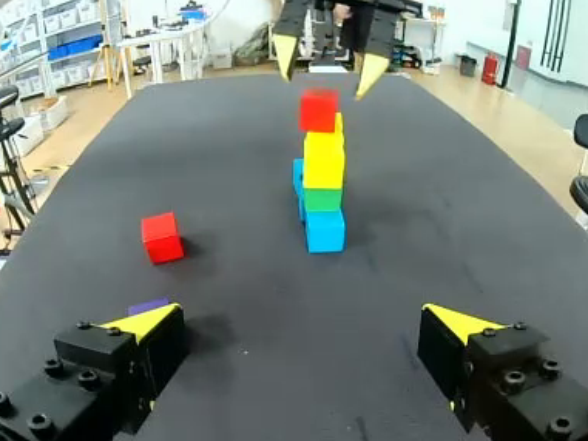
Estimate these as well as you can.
The depth at the loose red cube located at (161,236) is 25.5 cm.
Pixel (127,17) and the loose red cube located at (161,236) are 453.0 cm apart.
The estimated depth of pixel (118,102) from the camera is 294.2 cm.
